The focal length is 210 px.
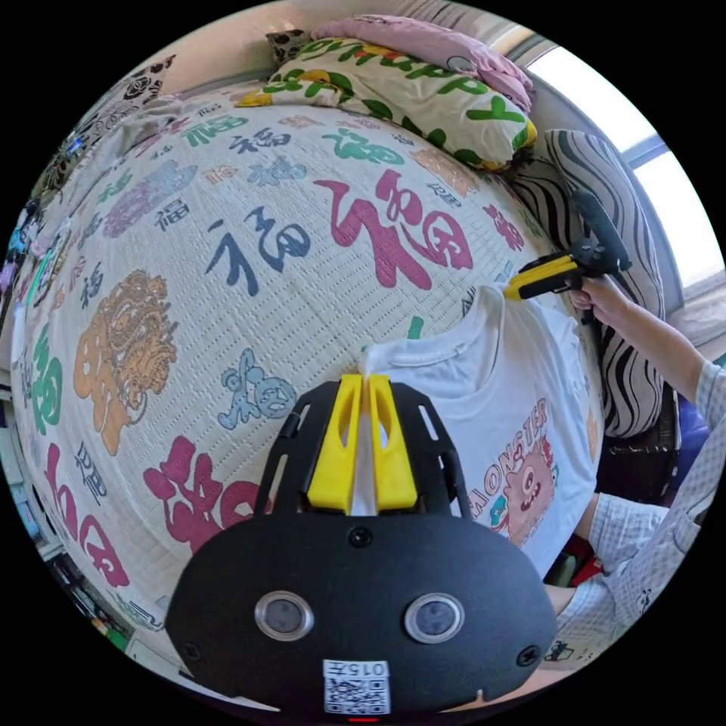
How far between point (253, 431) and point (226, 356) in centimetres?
6.9

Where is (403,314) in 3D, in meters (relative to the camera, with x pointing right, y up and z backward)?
(0.038, 0.058, -0.221)

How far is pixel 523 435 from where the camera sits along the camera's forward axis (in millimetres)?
257

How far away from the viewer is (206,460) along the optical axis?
144 millimetres

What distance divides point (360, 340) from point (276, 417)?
0.340ft

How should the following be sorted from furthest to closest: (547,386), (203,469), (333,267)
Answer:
(547,386), (333,267), (203,469)

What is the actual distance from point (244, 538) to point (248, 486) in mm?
142

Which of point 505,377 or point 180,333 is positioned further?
point 505,377

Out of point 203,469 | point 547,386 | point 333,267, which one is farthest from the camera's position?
point 547,386

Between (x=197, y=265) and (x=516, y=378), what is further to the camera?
(x=516, y=378)

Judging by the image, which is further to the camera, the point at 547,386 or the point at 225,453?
the point at 547,386

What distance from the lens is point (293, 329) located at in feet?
0.60

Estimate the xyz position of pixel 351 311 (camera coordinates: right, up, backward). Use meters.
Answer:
(-0.016, 0.056, -0.203)

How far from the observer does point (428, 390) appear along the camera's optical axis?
0.21 meters

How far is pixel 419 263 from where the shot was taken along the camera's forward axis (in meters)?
0.24

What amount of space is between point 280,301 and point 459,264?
24.6 centimetres

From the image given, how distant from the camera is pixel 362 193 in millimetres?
240

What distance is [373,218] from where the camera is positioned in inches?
9.27

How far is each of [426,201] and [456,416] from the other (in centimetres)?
33.4

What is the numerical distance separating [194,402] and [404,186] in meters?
0.41

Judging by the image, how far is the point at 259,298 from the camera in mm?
179

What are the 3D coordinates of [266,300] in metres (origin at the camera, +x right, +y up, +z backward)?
(-0.095, 0.064, -0.181)

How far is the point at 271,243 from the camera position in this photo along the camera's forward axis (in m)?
0.19
